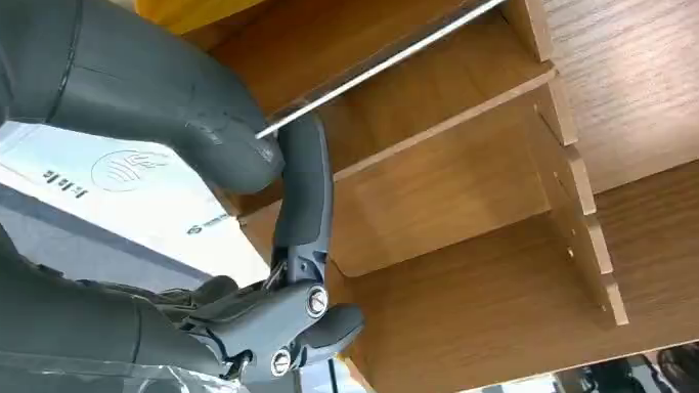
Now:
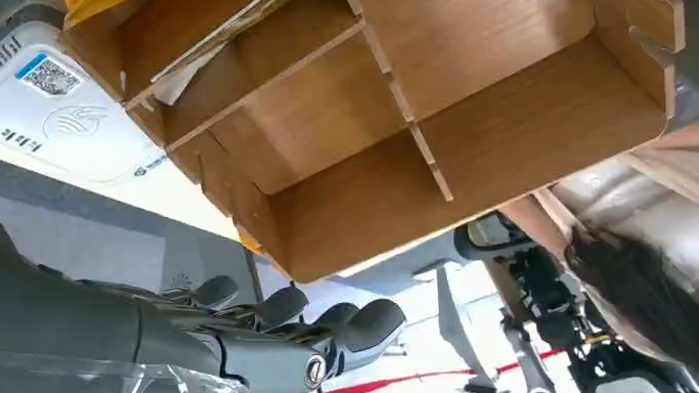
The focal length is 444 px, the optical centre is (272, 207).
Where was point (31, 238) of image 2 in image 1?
[72, 265]
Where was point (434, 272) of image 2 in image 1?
hidden
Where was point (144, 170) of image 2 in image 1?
[200, 228]
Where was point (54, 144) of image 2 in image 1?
[102, 191]
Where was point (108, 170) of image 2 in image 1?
[159, 225]
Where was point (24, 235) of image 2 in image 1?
[65, 262]
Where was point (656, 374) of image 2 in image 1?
out of view
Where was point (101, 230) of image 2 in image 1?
[141, 265]
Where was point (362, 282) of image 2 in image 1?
hidden
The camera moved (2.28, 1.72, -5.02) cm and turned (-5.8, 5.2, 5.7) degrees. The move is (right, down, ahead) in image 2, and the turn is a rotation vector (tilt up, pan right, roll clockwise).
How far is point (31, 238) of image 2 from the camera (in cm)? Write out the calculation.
Match in image 1: (72, 265)
Lens distortion: small
Without the rotation = (72, 265) rotated by (5.8, -5.2, -5.7) degrees = (29, 244)
Shift in y = 244 - 238 = 6 px, too small to triangulate
Depth by eye ~ 172.9 cm
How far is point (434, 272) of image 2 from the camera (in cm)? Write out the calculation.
Match in image 1: hidden, so can't triangulate
Depth by eye ~ 357.9 cm
